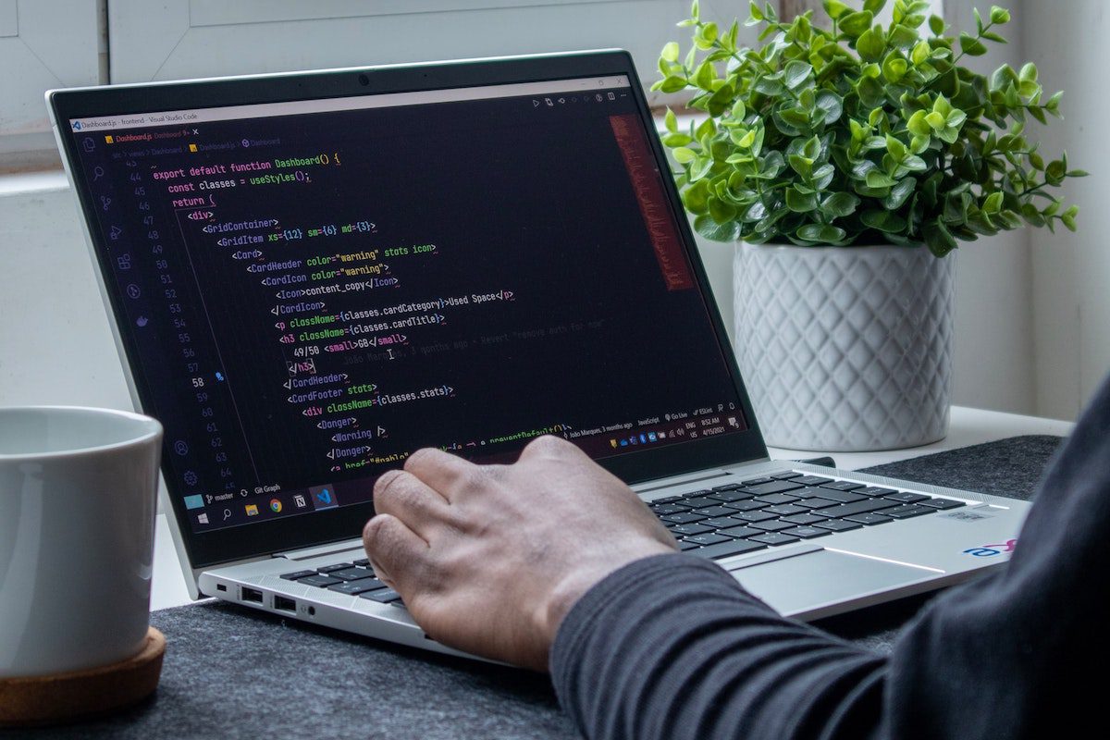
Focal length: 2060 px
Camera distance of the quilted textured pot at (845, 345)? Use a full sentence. Seen from the camera, the quilted textured pot at (845, 345) lies at a depth of 997 mm.
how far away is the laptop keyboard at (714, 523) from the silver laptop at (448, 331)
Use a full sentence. The silver laptop at (448, 331) and the laptop keyboard at (714, 523) sit about 143 mm from each other.
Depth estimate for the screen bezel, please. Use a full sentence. The distance from the camera to the screen bezel is 892 mm.
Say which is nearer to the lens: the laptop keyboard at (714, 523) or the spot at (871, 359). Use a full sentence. Comparing the laptop keyboard at (714, 523) with the spot at (871, 359), the nearer to the camera is the laptop keyboard at (714, 523).
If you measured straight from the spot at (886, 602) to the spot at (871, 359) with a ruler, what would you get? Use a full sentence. A straight line from the spot at (886, 602) to the spot at (871, 359) would be 265 mm long.
